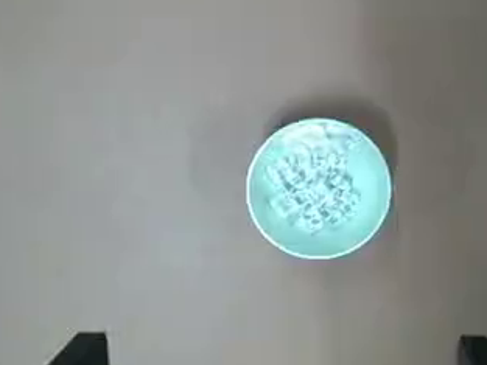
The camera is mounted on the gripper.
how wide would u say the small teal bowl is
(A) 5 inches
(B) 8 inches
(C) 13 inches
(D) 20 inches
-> (A) 5 inches
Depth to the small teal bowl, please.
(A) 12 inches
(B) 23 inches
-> (B) 23 inches
